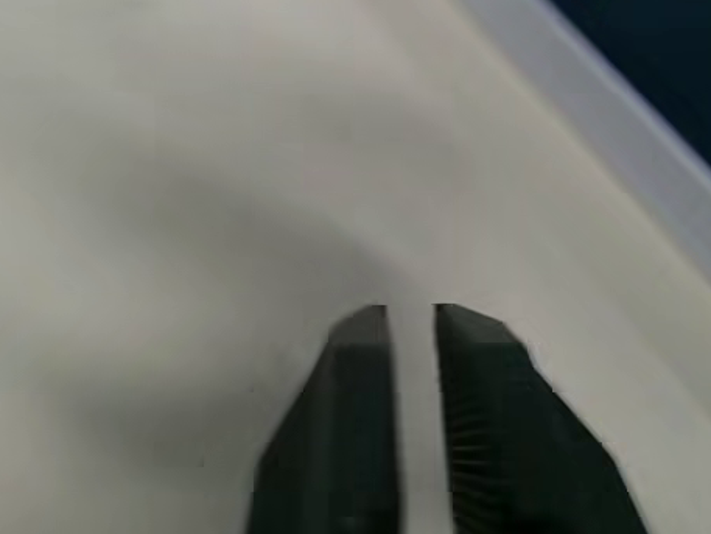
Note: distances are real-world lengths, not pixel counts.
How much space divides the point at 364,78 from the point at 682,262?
0.081m

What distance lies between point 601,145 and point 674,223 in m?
0.024

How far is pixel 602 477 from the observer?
63 mm

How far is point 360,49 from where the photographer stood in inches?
5.74

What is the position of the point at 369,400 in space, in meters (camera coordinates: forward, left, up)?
(0.068, -0.002, -0.015)

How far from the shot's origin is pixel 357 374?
0.073 metres

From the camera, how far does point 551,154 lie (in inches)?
5.43

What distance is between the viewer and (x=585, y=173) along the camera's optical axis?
0.137 metres

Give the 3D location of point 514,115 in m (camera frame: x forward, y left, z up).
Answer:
(0.141, -0.037, 0.035)

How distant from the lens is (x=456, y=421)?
3.04 inches

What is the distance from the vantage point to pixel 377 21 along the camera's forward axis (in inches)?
5.87

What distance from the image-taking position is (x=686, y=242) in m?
0.132

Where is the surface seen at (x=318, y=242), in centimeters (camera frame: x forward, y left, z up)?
(12.1, 0.7, 0.5)

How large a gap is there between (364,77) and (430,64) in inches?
0.64

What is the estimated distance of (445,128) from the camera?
0.139m
